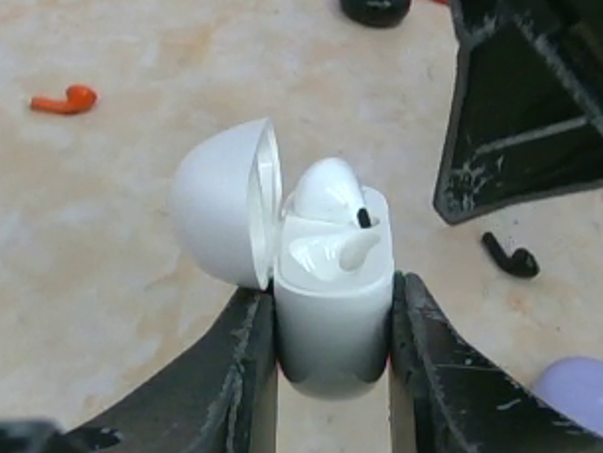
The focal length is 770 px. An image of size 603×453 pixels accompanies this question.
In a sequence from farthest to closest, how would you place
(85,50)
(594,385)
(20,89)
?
(85,50) → (20,89) → (594,385)

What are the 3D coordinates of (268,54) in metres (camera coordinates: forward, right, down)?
(0.465, -0.019, -0.105)

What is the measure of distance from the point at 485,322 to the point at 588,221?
0.10 m

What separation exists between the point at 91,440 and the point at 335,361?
0.06m

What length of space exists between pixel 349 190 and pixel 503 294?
0.790ft

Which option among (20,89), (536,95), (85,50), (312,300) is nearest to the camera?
(312,300)

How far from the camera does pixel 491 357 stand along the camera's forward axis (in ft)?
1.10

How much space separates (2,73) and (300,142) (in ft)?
0.53

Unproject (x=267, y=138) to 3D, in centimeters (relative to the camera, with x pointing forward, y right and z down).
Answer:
(13.7, -0.6, -1.6)

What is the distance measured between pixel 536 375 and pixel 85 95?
0.848 feet

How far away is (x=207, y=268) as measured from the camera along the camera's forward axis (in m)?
0.13

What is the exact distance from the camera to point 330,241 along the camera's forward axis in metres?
0.13

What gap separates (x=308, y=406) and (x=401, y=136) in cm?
18.2

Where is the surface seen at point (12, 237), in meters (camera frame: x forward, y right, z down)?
(0.339, -0.125, 0.004)

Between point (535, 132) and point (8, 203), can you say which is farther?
point (8, 203)

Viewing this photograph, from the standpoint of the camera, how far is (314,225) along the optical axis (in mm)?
134

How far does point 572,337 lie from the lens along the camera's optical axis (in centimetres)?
35.0

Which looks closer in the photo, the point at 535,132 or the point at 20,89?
the point at 535,132

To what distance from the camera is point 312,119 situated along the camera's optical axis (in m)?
0.43

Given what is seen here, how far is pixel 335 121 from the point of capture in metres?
0.43

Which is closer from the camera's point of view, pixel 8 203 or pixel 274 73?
pixel 8 203

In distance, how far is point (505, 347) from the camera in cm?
34.0

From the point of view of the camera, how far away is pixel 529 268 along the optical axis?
366 millimetres
